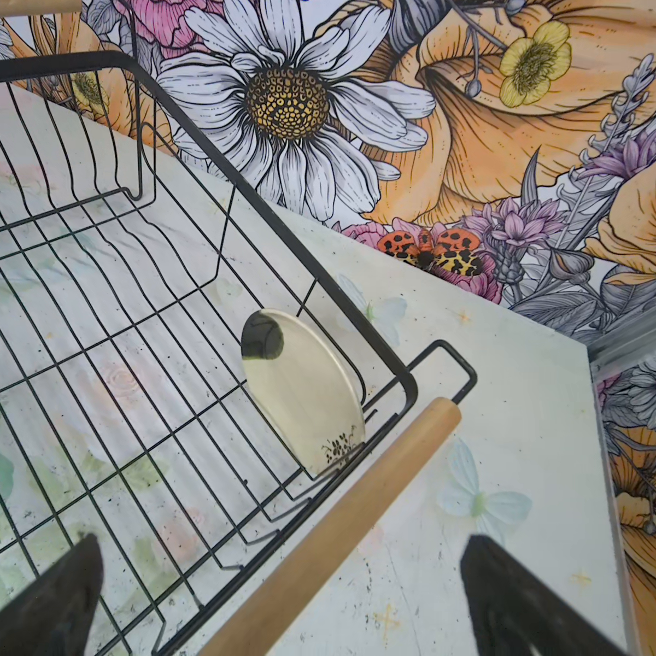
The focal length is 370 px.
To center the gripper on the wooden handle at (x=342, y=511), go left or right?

right

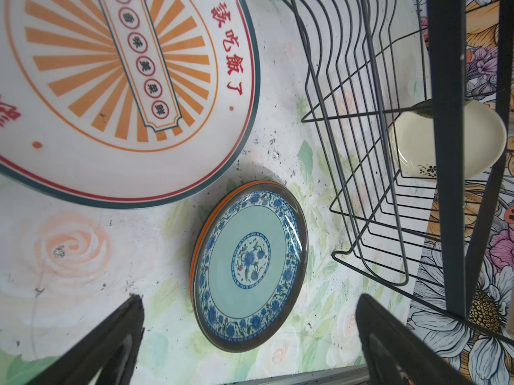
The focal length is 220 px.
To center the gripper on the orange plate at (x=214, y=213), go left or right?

left

